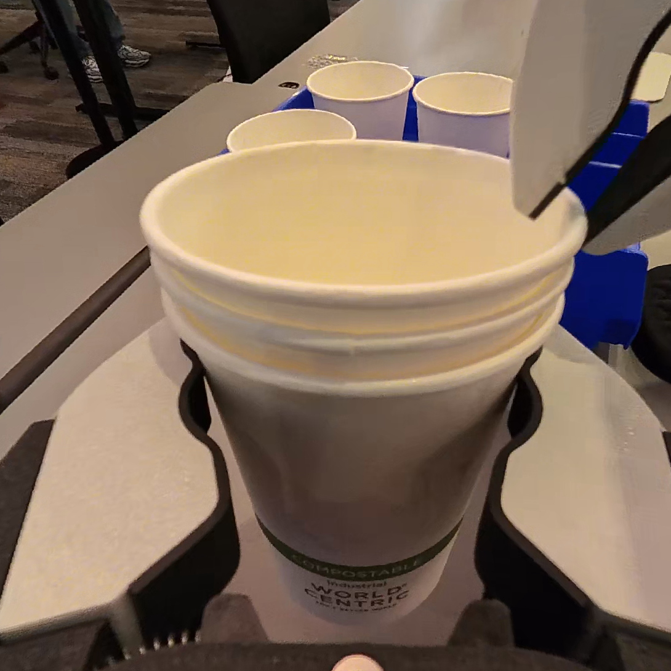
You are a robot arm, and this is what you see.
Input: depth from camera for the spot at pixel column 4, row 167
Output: It's 221.1cm away.
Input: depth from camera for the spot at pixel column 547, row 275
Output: It's 8.4cm away.
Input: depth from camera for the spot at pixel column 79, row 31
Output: It's 270.9cm away.
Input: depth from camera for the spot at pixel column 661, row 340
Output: It's 31.8cm away.
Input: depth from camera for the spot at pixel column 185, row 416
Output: It's 9.1cm away.
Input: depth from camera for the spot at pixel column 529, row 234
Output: It's 11.4cm away.
